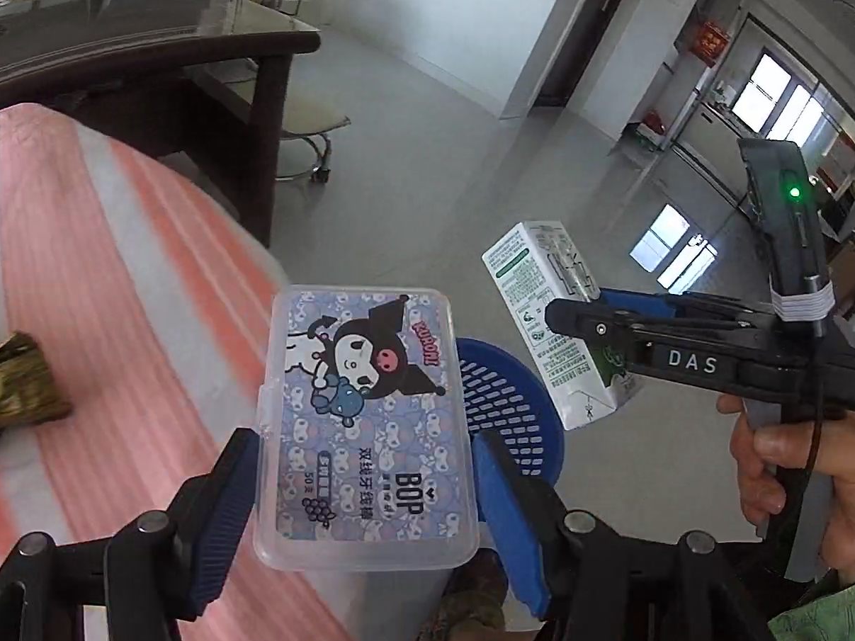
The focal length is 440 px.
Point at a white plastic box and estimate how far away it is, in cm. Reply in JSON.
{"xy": [366, 484], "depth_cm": 11.0}
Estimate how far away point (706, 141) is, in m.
3.547
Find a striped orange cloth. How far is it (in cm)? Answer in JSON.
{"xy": [67, 237], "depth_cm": 23.9}
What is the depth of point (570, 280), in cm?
19.8
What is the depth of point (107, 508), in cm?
15.9
